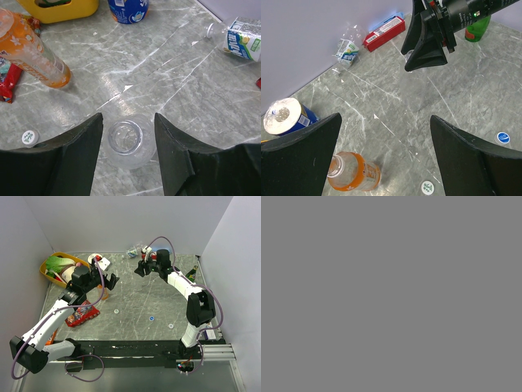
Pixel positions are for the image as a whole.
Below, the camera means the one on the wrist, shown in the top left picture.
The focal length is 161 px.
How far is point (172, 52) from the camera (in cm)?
38.5
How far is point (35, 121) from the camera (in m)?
0.36
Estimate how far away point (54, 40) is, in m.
0.42
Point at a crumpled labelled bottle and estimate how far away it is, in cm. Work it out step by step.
Pixel: (241, 33)
Edge pixels: (232, 17), (232, 53)
Apparent span = 53 - 17 = 36 px
Real span ≈ 7.3 cm
Distance from the camera = focal length * real span / apparent span = 161 * 7.3 / 36 = 32.6 cm
